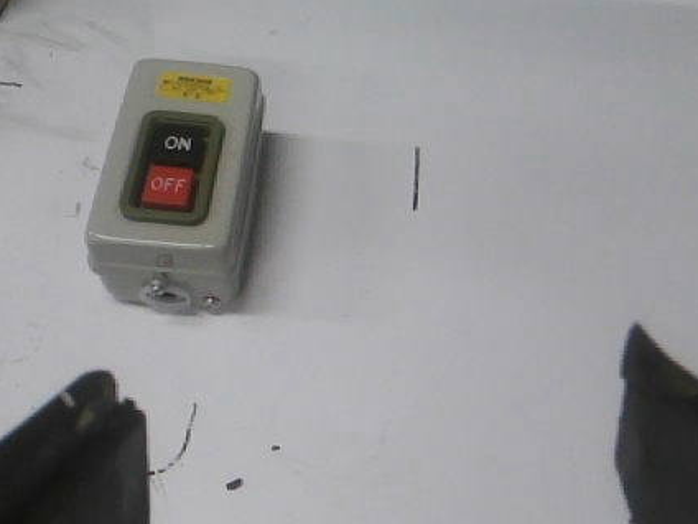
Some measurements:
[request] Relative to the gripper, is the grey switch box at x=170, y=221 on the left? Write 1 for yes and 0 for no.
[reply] 1
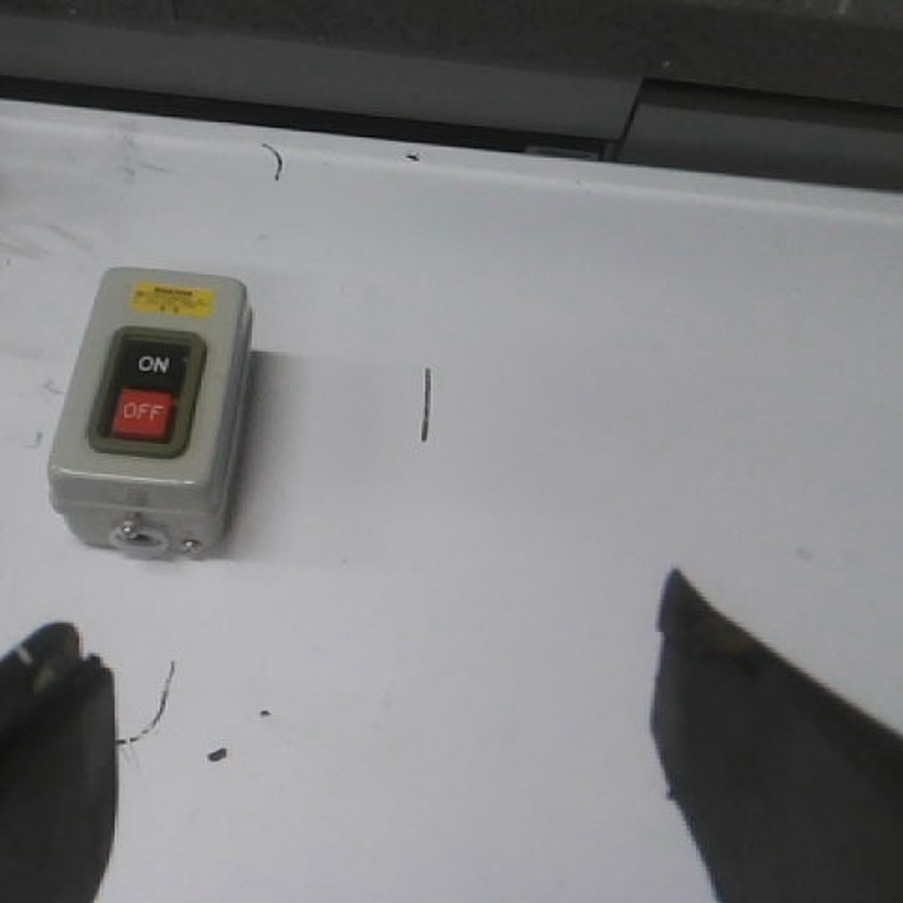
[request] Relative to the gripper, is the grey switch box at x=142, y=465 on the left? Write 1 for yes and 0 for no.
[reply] 1
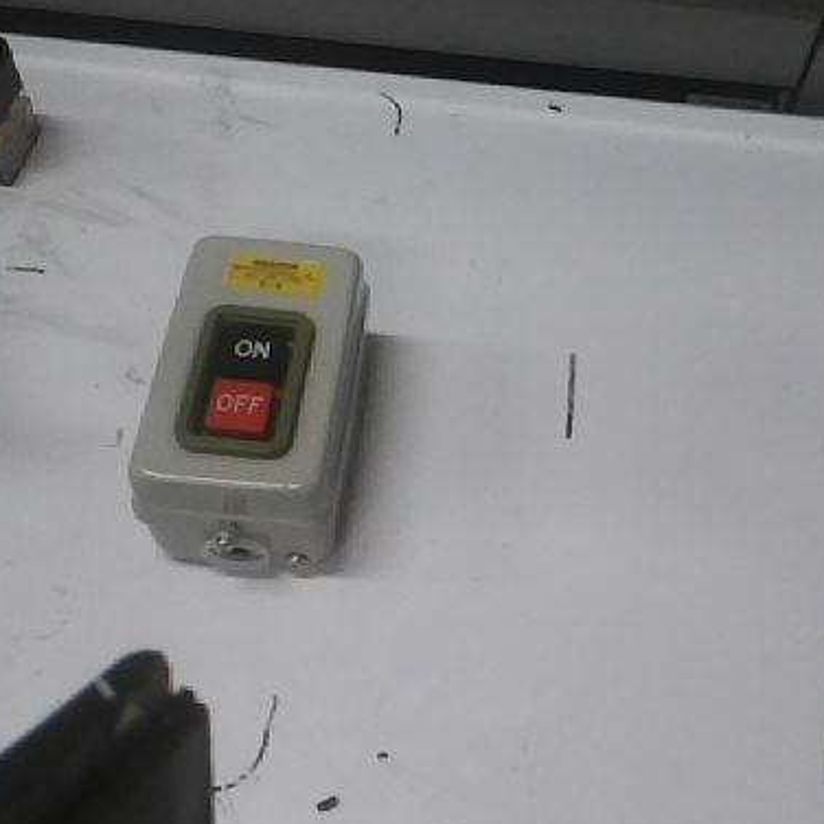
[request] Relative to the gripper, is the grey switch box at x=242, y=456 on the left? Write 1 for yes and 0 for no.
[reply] 1
